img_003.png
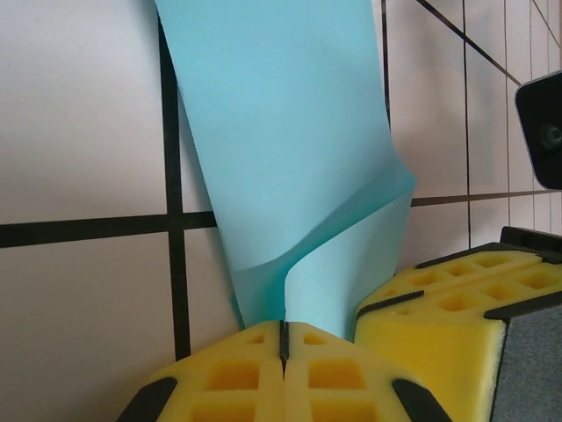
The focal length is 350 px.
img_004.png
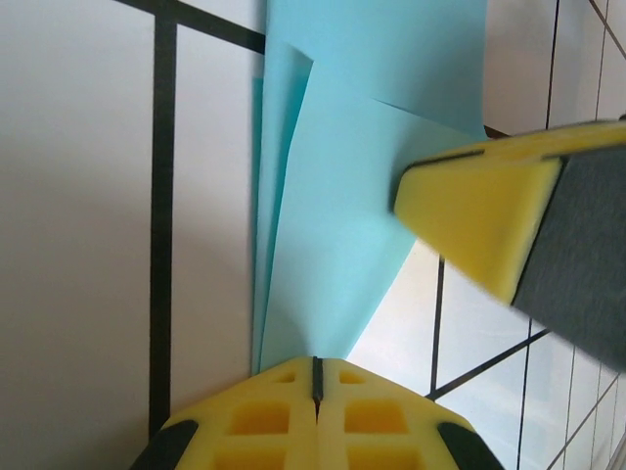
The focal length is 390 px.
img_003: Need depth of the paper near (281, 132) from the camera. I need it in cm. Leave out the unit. 10.3
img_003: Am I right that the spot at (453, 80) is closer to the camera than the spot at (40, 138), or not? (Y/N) N.
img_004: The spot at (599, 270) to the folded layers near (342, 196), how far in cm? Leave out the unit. 6.0
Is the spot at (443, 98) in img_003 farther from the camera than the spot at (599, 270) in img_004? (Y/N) Y.
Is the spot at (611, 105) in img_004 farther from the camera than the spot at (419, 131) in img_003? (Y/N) Y.
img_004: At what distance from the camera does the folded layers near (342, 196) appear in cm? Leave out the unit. 10.0
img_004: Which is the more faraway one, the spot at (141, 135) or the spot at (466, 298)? spot at (466, 298)
